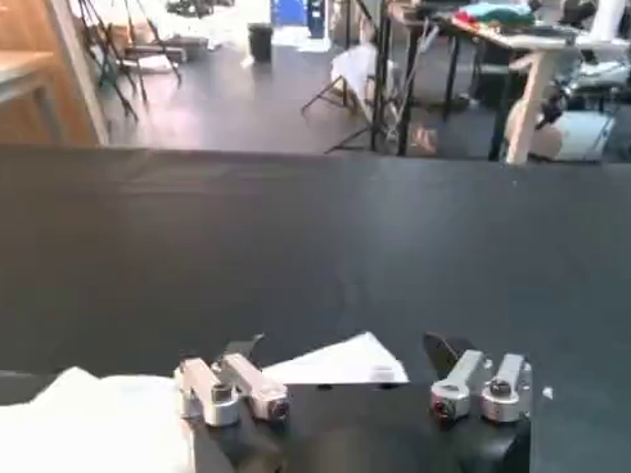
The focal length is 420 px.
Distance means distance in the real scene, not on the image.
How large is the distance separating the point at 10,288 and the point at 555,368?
36.9 centimetres

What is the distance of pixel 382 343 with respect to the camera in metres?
0.259

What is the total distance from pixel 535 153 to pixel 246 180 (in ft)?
8.486

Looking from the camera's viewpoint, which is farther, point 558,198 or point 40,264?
point 558,198

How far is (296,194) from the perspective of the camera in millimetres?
417

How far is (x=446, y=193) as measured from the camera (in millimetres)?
425

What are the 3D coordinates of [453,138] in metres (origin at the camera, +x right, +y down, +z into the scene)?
(0.950, -0.676, 2.863)

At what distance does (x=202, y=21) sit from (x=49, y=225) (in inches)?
245.55

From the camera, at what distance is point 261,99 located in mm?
3602

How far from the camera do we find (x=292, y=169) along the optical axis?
46.5 cm

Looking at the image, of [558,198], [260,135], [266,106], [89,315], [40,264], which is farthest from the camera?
[266,106]

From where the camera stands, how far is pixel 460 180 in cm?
44.8

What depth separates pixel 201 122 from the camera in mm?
3087

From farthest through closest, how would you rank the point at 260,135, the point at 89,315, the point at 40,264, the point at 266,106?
1. the point at 266,106
2. the point at 260,135
3. the point at 40,264
4. the point at 89,315

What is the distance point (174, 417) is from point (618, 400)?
242mm

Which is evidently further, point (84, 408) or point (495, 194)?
point (495, 194)

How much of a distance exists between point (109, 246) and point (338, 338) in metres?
0.209

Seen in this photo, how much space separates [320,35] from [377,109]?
4.583 m

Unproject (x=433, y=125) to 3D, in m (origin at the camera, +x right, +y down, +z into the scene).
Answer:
(0.874, -0.817, 3.066)

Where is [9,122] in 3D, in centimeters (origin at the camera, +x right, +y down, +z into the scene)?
(-74.0, -27.5, 102.8)

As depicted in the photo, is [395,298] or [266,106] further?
[266,106]

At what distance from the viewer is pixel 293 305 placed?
28.7 cm

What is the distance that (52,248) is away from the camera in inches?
13.54
